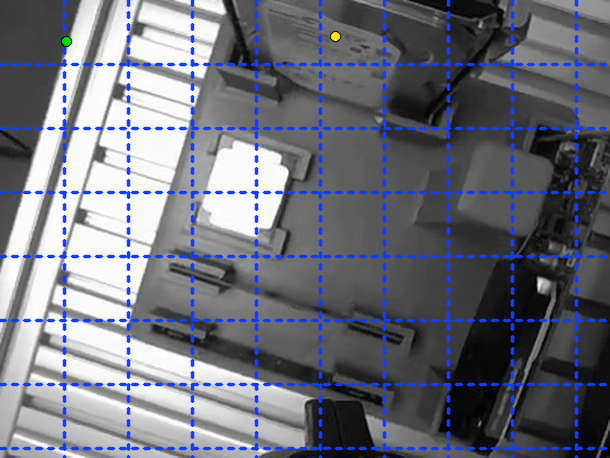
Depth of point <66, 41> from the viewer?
117.7 cm
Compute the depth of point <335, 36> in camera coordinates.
24.6 cm
